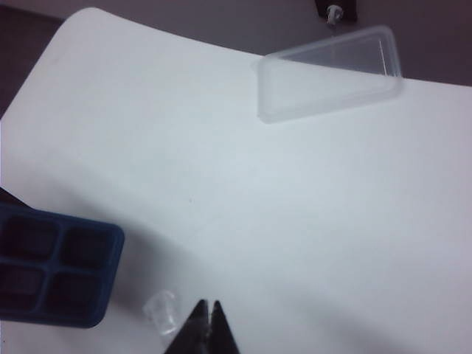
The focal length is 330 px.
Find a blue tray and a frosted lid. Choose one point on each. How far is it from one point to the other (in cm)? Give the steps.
Blue tray: at (55, 266), depth: about 22.6 cm
Frosted lid: at (330, 71), depth: about 29.8 cm
Difference in the image plane: about 25.4 cm
Depth difference = 29.8 - 22.6 = 7.2 cm
Total distance = sqrt(difference in the image plane^2 + depth difference^2) = sqrt(25.4^2 + 7.2^2) = 26.4 cm
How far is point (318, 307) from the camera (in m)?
0.238
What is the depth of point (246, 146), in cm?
30.3
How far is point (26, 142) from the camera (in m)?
0.419
